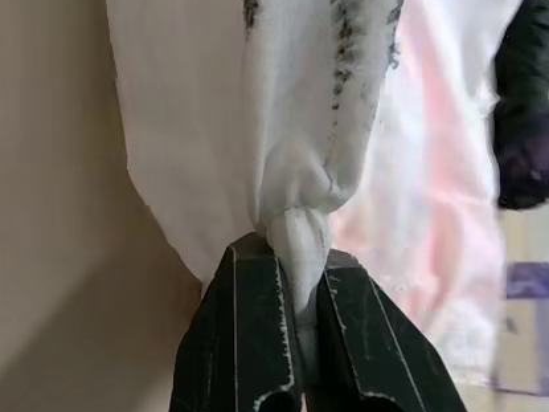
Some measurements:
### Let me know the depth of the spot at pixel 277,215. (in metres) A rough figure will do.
roughly 0.08 metres

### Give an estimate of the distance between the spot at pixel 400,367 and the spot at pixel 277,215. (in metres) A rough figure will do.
roughly 0.03 metres

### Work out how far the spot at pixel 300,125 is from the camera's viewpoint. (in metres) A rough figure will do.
roughly 0.08 metres

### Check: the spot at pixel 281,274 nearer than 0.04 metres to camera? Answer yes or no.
no

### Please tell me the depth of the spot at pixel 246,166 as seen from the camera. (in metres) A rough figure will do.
roughly 0.08 metres

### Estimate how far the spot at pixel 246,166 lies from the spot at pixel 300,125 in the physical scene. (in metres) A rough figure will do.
roughly 0.01 metres

